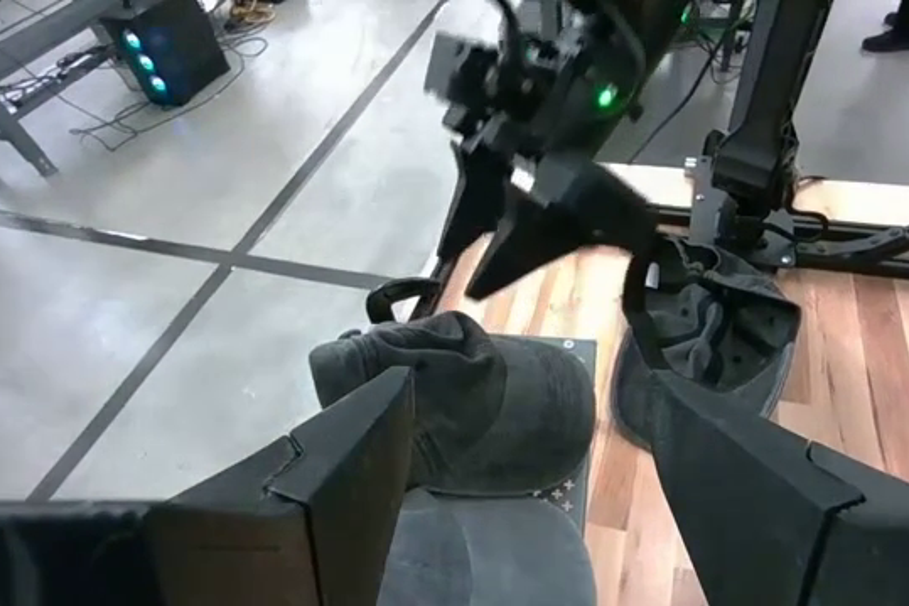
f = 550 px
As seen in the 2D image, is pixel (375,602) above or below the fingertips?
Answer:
Pixel (375,602) appears below the fingertips in the 2D image.
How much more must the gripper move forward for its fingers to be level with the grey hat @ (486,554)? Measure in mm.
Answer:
169 mm ahead.
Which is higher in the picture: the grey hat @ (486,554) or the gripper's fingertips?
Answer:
The gripper's fingertips are higher in the picture.
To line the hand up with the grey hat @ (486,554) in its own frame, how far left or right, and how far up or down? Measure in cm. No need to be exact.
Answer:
The gripper should go 1 cm to the left and 20 cm down.
